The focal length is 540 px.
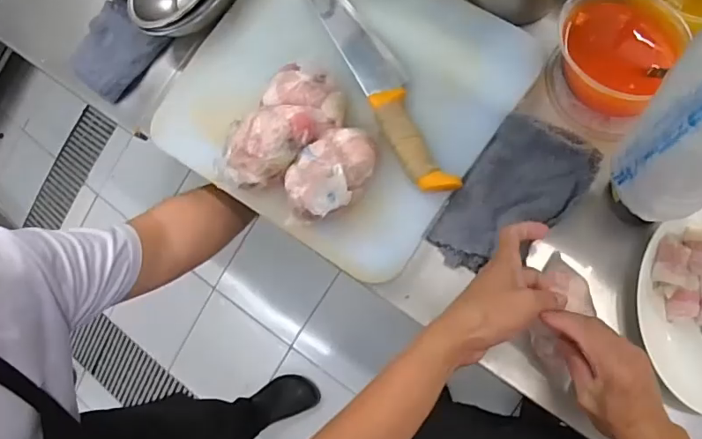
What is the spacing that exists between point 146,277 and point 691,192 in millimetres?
570

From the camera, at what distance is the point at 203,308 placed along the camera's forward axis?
1.533m

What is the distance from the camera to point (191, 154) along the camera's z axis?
0.631 meters

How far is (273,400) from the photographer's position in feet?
4.471

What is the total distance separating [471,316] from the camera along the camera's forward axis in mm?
417

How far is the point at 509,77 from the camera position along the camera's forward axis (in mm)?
589

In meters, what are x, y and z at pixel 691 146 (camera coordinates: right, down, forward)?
(0.223, -0.062, 0.316)

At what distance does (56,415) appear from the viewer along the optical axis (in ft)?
2.126

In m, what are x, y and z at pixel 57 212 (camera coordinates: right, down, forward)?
(-1.056, -0.085, 1.756)

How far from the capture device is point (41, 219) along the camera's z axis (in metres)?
1.800

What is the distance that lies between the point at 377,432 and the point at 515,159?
1.119 ft

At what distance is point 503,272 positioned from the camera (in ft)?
1.466

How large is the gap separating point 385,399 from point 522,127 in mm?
336

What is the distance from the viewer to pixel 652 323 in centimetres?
48.9

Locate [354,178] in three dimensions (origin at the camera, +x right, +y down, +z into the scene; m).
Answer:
(0.003, -0.042, 0.559)

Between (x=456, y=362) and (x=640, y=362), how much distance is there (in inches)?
6.02
